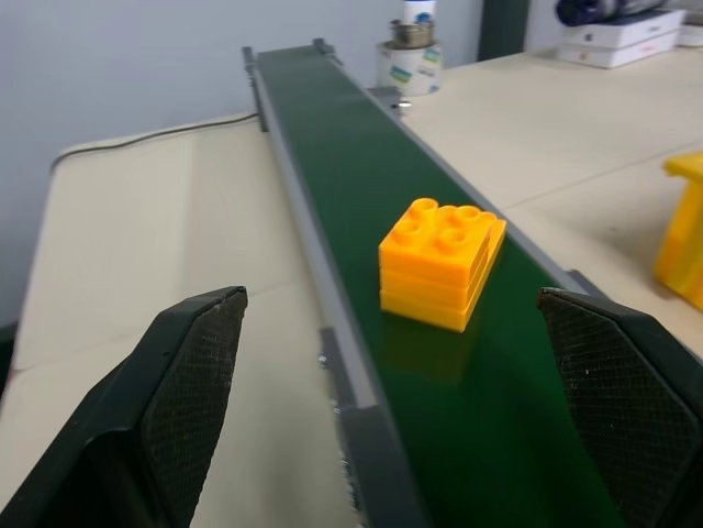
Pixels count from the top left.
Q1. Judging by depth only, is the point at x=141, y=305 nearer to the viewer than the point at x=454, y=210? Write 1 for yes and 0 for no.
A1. 0

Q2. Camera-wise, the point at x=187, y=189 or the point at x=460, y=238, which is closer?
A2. the point at x=460, y=238

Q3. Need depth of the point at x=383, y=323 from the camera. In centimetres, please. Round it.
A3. approximately 14 centimetres

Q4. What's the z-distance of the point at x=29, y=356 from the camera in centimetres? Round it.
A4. approximately 25 centimetres

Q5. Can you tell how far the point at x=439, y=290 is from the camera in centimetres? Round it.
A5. approximately 14 centimetres

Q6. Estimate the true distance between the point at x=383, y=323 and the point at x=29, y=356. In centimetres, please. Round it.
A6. approximately 23 centimetres

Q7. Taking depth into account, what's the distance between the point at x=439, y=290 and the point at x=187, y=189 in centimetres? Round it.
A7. approximately 33 centimetres

